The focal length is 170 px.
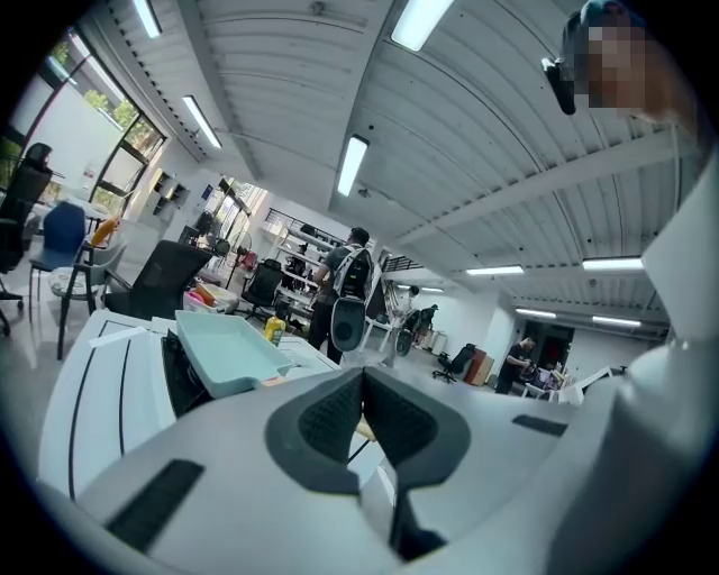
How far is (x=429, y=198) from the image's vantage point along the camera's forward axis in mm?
2302

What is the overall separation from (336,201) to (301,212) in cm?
215.6

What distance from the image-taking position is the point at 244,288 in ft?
7.881

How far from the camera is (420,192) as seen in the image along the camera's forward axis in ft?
7.472

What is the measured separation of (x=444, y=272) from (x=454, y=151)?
3.458 m

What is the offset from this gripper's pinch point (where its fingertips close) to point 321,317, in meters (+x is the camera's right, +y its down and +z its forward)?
(-0.350, 0.217, 1.386)

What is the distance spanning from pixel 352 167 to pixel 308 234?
1767 mm

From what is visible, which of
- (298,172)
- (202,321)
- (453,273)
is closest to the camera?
(202,321)

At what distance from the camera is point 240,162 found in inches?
100.61

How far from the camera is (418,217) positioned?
9.388 ft

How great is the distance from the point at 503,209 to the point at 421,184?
1.187m

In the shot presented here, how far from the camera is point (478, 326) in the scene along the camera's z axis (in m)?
4.267

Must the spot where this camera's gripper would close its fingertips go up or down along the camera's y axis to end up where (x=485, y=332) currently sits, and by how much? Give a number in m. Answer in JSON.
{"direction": "down", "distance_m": 1.223}

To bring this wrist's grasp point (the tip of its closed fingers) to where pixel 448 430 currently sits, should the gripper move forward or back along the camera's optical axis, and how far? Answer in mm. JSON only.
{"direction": "back", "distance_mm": 48}

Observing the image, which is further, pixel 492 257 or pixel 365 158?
pixel 492 257

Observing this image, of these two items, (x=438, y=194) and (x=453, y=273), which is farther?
(x=453, y=273)

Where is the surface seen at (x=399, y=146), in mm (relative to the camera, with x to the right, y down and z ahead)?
(465, -1661, 1636)

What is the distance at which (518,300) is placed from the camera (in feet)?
13.579

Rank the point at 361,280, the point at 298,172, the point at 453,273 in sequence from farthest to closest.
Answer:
1. the point at 453,273
2. the point at 298,172
3. the point at 361,280

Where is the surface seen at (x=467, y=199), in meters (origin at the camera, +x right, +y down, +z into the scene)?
(1.488, -1.215, 1.957)

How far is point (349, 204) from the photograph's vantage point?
3370 mm

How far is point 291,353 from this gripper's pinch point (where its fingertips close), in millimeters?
523

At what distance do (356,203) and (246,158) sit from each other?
238.3cm

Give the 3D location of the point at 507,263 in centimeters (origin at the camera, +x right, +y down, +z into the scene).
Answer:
(303.1, -49.4, 283.7)

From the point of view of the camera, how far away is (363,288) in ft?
4.873

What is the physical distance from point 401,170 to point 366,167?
52.7 cm

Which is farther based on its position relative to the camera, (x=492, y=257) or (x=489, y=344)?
(x=489, y=344)
